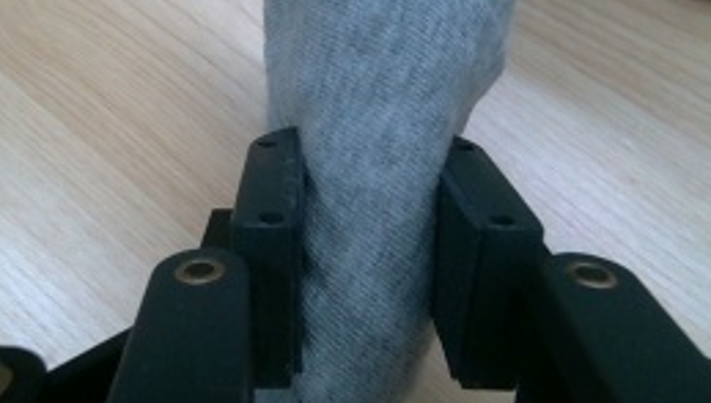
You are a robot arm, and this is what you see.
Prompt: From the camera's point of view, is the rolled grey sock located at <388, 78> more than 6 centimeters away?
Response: yes

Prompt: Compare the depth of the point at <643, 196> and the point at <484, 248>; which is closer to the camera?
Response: the point at <484, 248>

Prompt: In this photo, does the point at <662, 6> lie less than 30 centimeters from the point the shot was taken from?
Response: yes

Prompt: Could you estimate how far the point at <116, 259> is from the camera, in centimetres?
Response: 13.3 centimeters

